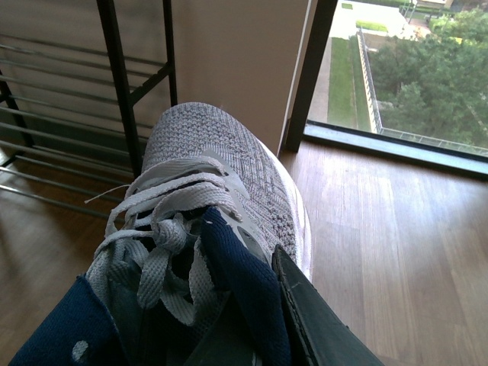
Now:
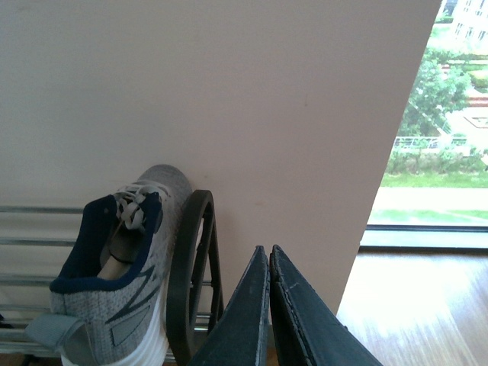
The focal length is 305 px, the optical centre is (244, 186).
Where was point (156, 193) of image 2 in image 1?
moved
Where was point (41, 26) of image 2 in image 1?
out of view
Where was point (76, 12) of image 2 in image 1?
out of view
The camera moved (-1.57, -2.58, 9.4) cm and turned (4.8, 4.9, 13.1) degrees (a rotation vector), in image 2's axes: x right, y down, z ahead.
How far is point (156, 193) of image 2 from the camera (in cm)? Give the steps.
In image 1: it moved, so can't triangulate
Estimated depth ~ 28.8 cm
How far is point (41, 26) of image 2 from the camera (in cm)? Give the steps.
In image 1: out of view, so can't triangulate
Estimated depth ~ 31.0 cm
